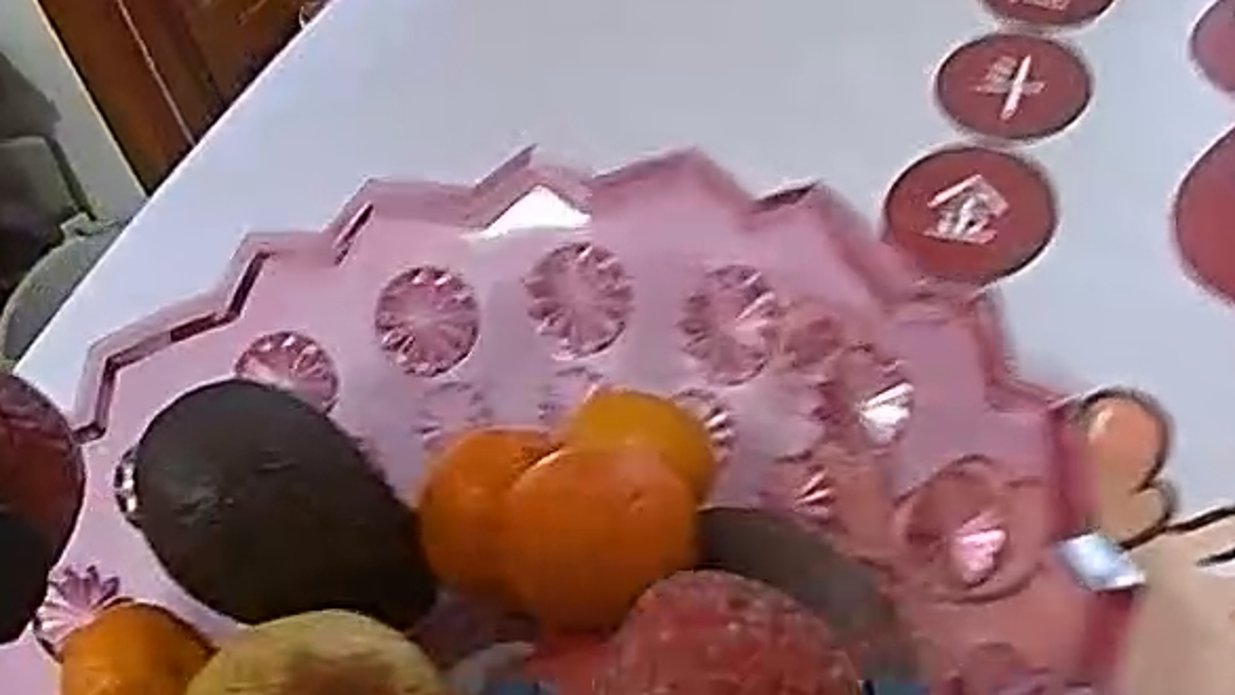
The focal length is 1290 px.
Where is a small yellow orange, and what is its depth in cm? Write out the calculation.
Pixel: (652, 424)
Edges: (583, 403), (715, 466)
Apparent size = √((715 - 583)² + (466 - 403)²) = 146 px
Actual size ≈ 3.6 cm
Depth = focal length · actual size / apparent size = 1290 · 3.6 / 146 = 31.8 cm
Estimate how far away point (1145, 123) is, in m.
0.42
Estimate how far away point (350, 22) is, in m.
0.55
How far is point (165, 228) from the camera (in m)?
0.48
